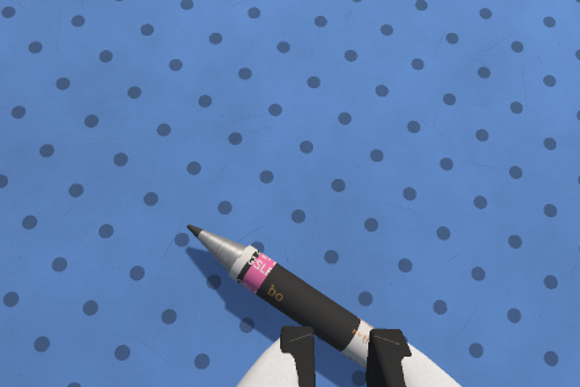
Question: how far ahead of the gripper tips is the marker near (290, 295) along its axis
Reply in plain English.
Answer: The forward offset of the marker near (290, 295) from the gripper's fingertips along the gripper's pointing direction is 0.032 m.

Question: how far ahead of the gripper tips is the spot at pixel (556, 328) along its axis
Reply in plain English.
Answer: The forward offset of the spot at pixel (556, 328) from the gripper's fingertips along the gripper's pointing direction is 0.046 m.

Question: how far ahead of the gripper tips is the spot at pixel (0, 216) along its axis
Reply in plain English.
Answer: The forward offset of the spot at pixel (0, 216) from the gripper's fingertips along the gripper's pointing direction is 0.056 m.

